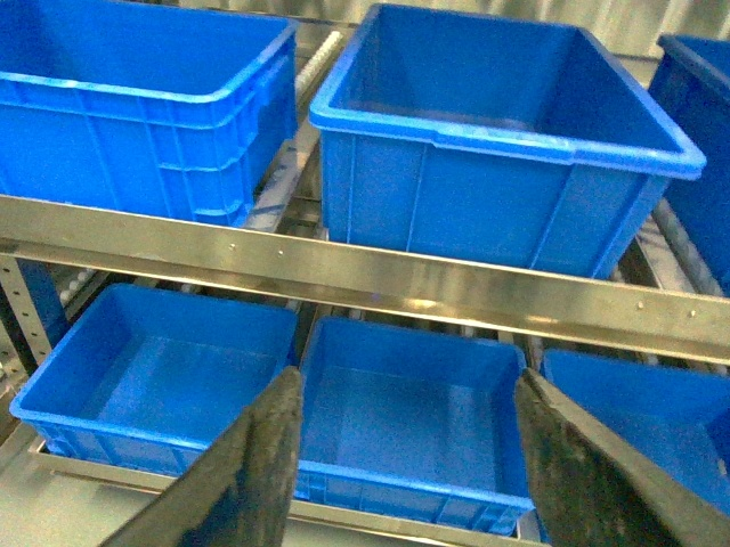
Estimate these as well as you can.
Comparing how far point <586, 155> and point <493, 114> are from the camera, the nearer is point <586, 155>.
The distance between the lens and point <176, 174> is 0.50 meters.
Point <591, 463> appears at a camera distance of 0.07 meters.
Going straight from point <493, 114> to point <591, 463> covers 0.95 meters.
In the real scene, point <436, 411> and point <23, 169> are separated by 0.78 meters, point to point.
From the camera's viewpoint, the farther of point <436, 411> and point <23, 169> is point <436, 411>.
